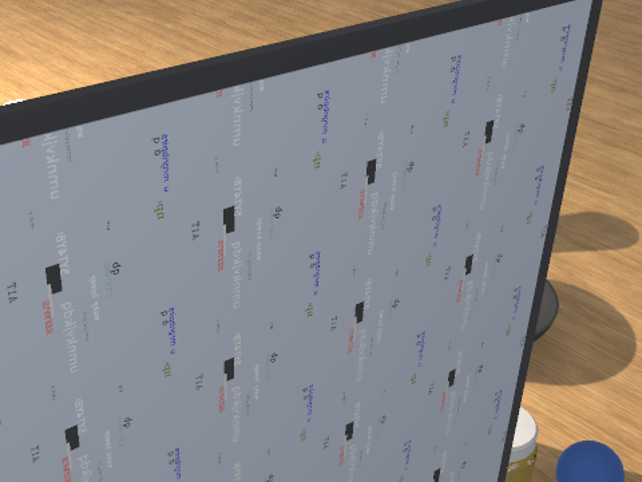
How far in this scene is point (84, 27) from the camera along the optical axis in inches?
72.43

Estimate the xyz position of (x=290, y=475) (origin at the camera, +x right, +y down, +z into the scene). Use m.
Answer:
(-0.014, 0.111, 0.461)

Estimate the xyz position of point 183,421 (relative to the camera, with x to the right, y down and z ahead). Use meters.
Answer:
(-0.056, 0.073, 0.396)

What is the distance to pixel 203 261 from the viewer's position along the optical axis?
0.36 m

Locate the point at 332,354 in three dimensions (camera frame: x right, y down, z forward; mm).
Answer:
(5, 51, 441)

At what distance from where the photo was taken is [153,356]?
370mm

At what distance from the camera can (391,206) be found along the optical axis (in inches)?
16.62

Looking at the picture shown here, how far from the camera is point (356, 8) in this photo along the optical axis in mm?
2007

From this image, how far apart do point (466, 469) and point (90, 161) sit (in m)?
0.34

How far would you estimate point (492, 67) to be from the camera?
0.42m

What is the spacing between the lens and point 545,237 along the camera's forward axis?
51.4 cm

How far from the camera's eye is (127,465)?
386mm

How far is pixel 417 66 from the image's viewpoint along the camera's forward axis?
39.4 cm
